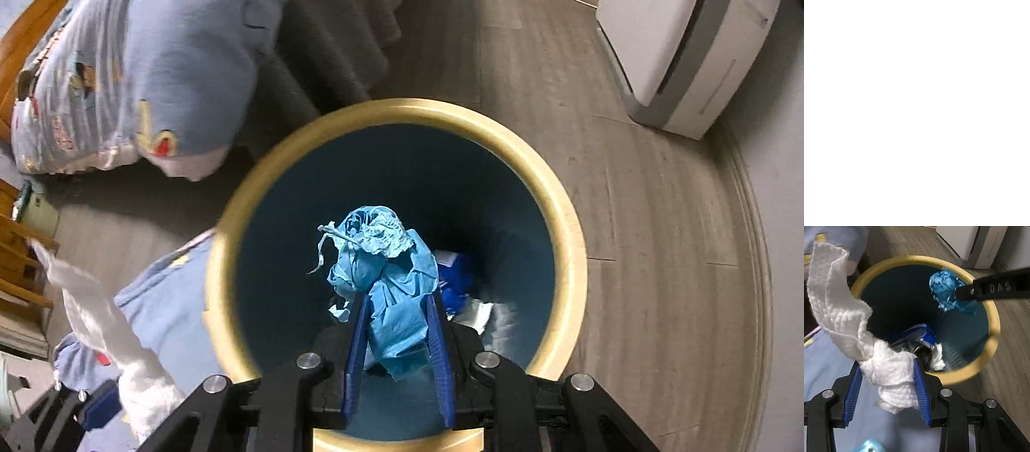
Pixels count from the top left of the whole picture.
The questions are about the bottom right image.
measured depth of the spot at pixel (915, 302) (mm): 390
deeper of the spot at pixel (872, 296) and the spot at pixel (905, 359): spot at pixel (872, 296)
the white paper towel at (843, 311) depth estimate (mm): 88
